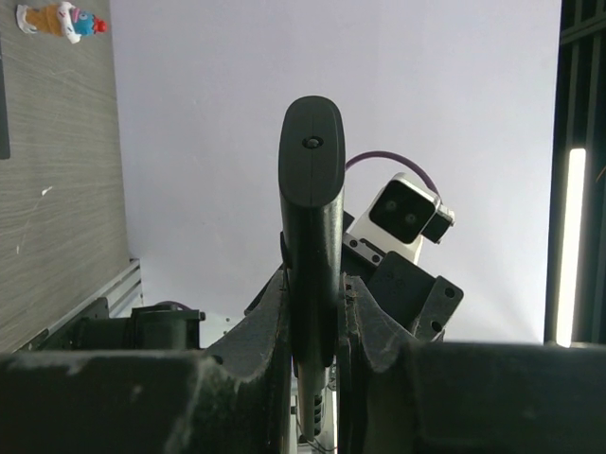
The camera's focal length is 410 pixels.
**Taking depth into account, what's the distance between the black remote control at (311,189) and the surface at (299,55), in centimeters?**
79.9 cm

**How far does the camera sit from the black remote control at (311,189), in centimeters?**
8.2 cm

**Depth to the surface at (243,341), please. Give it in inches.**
3.3 in

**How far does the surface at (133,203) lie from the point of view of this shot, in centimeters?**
80.8 cm

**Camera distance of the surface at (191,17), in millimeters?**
774 mm

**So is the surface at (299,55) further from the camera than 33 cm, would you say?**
yes

